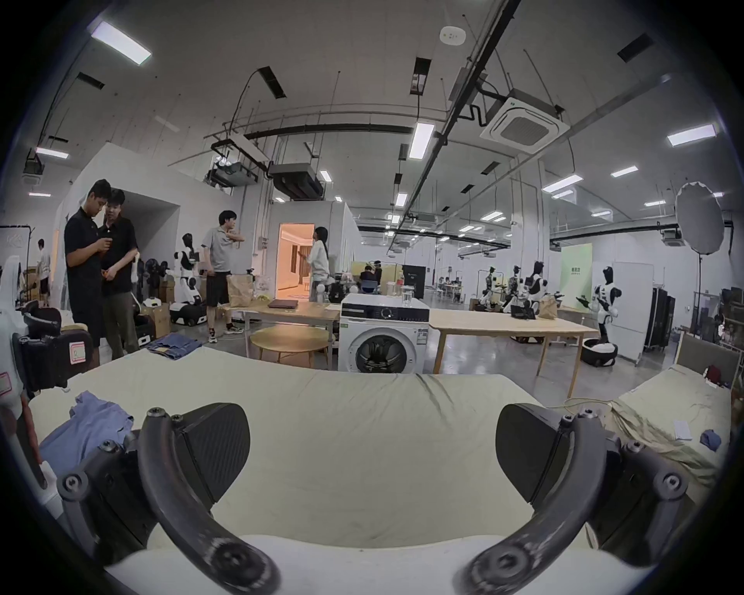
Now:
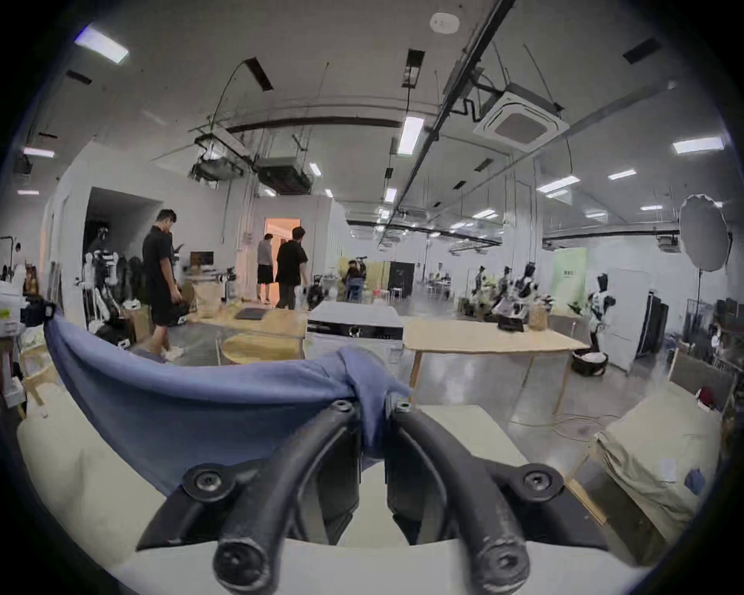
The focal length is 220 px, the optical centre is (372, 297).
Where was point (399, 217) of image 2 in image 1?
[409, 222]
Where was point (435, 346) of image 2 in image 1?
[458, 327]
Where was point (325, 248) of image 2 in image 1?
[338, 252]
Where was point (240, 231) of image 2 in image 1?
[255, 236]
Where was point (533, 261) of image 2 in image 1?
[541, 260]
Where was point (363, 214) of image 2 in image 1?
[373, 220]
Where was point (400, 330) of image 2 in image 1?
[427, 312]
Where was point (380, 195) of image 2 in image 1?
[390, 201]
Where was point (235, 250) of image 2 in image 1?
[250, 254]
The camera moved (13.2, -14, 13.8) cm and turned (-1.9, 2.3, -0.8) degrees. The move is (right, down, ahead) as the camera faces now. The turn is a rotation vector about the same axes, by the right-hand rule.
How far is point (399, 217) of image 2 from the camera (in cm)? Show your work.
Same point in image 1: (409, 222)
Lens distortion: small
Corrected for the turn = (409, 222) rotated by (1.9, -2.3, 0.8) degrees = (401, 215)
Disparity in x = 401 − 399 = 2 px, too small to triangulate
Depth ≈ 787.6 cm
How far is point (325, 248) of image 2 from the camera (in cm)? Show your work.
Same point in image 1: (338, 252)
Lens distortion: small
Corrected for the turn = (338, 252) rotated by (1.9, -2.3, 0.8) degrees = (329, 243)
Disparity in y = 243 − 248 = -5 px, too small to triangulate
Depth ≈ 604.9 cm
